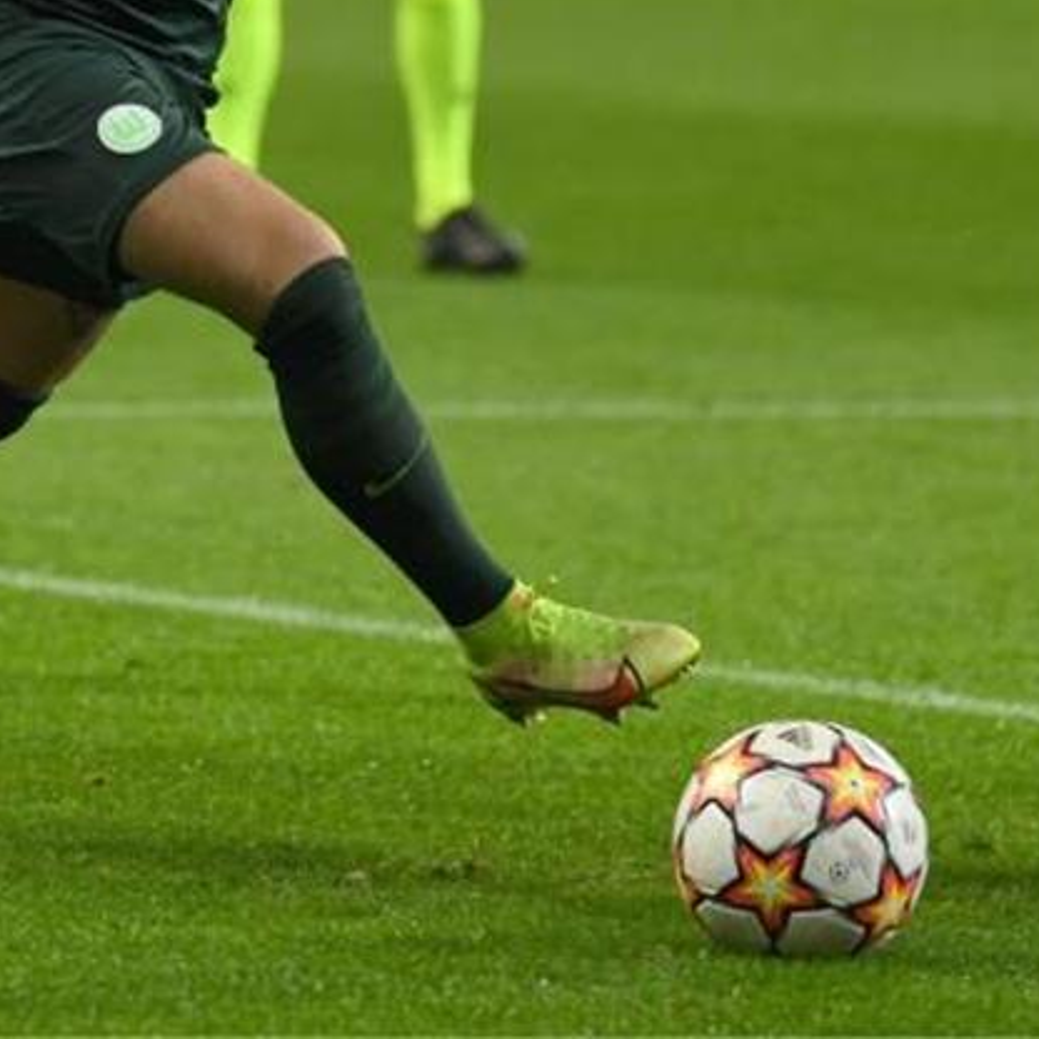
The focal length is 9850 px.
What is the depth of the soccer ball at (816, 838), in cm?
1074.2
